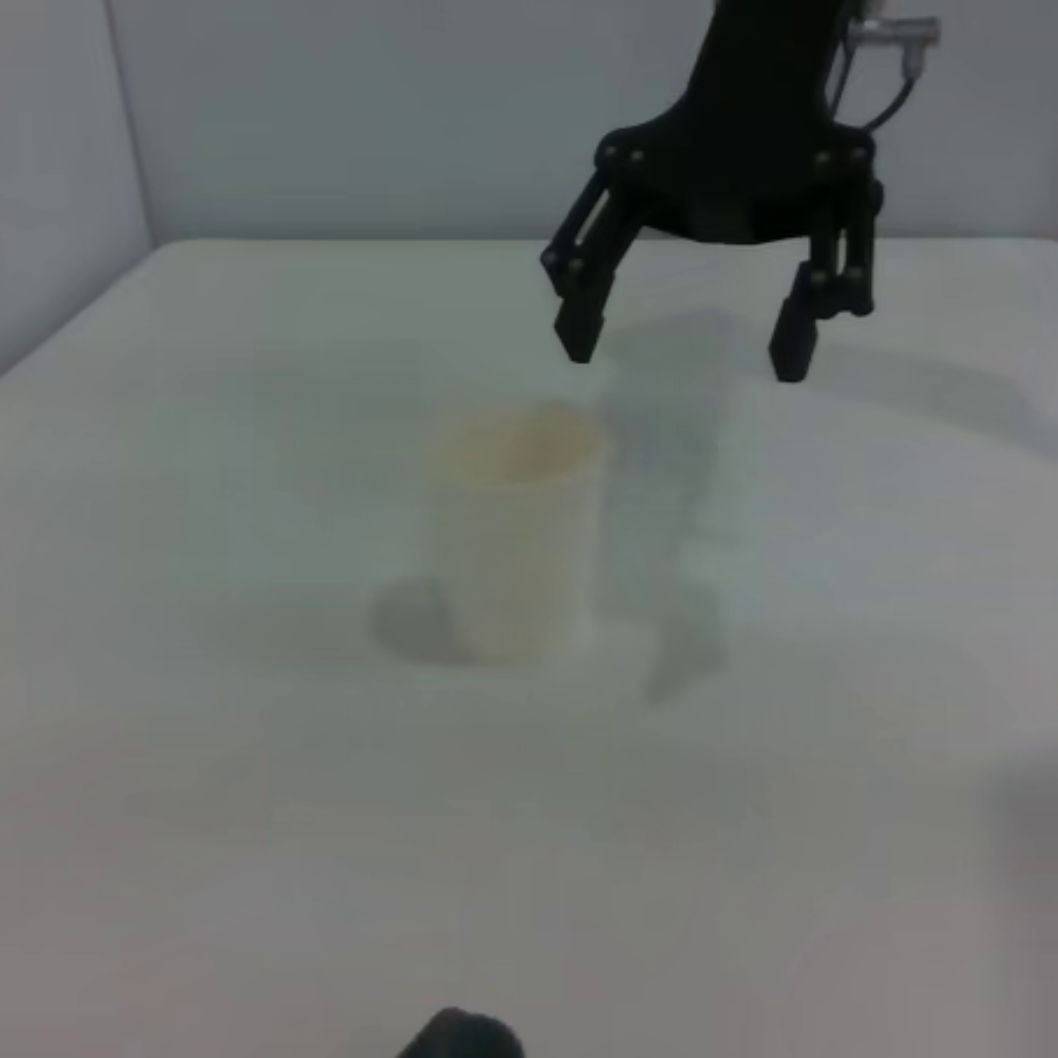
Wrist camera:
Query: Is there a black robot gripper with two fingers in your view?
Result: Yes, near the top.
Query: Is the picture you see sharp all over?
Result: No, it is rather dim and blurry, especially in the middle.
Query: What's the range from the camera to the cup located at (513, 530)?
Result: 48.1 centimetres
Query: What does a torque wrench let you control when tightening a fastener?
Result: How much turning force is applied.
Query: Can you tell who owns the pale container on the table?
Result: No, I can't tell from the photo.
